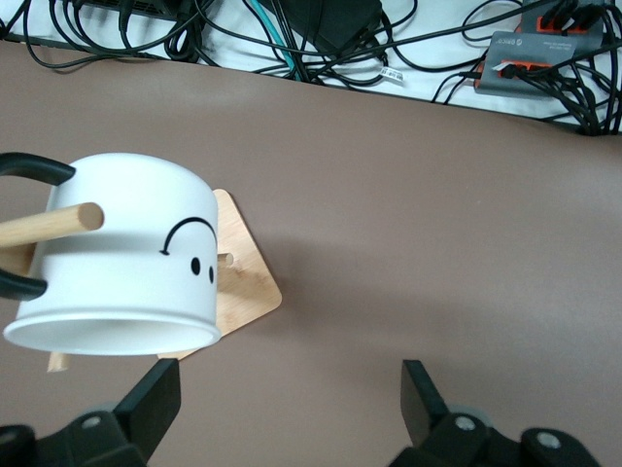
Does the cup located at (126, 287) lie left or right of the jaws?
Left

